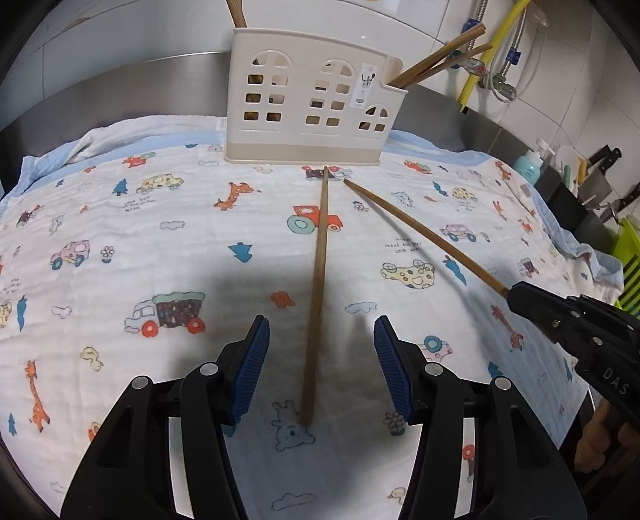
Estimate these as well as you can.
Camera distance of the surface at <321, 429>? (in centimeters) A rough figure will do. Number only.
10
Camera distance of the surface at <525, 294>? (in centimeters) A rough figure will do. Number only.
11
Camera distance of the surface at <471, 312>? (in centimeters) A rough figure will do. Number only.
17
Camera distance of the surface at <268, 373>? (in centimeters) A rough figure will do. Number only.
12
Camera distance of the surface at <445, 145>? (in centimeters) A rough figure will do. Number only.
46
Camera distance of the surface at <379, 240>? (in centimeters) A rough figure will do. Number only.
20
